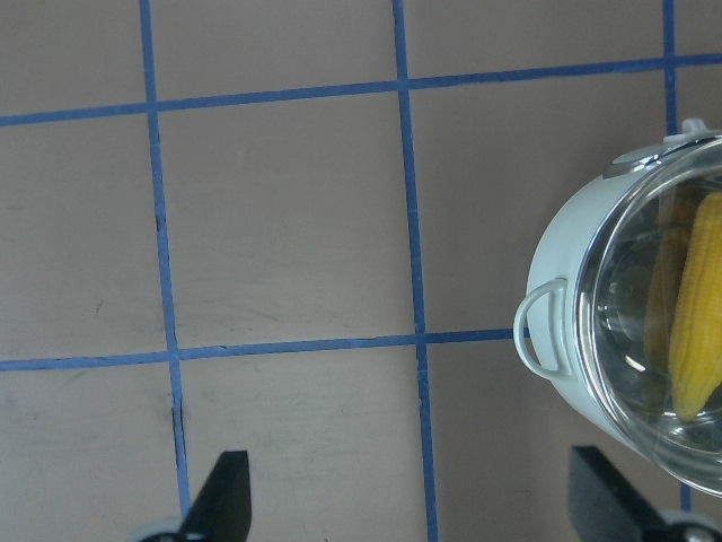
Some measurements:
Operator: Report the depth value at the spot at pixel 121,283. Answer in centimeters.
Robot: 50.4 cm
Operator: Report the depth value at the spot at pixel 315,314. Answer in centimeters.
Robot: 49.7 cm
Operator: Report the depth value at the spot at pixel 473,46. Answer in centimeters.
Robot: 47.9 cm
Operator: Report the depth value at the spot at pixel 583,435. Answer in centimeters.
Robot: 48.9 cm
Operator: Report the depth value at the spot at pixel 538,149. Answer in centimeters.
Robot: 48.0 cm
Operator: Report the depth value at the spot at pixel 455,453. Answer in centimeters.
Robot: 49.6 cm
